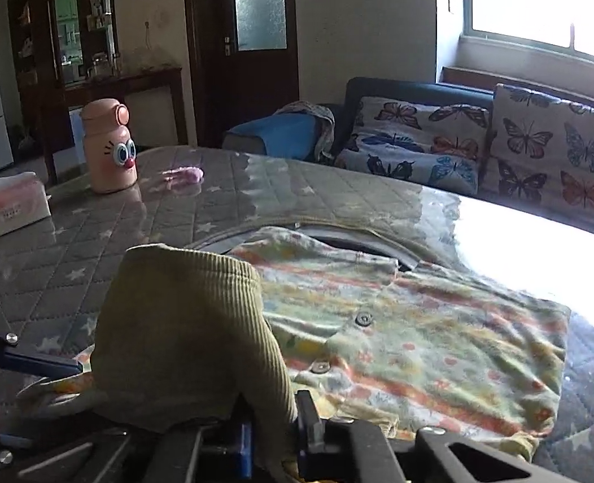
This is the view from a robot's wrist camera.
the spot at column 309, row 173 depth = 68.1 cm
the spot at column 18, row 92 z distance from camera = 395.0 cm
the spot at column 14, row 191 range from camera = 52.9 cm
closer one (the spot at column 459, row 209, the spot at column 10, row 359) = the spot at column 10, row 359
